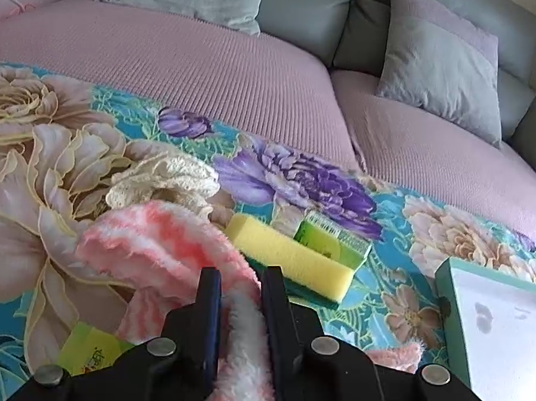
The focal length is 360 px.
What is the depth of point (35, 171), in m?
0.299
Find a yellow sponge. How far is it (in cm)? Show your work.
Pixel: (262, 243)
Opposite edges: (228, 226), (348, 288)
Apparent size = sqrt((348 - 228)**2 + (288 - 226)**2) = 135 px
True size ~ 9.1 cm
Depth = focal length * true size / apparent size = 360 * 9.1 / 135 = 24.3 cm
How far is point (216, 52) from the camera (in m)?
0.643
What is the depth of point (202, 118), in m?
0.469
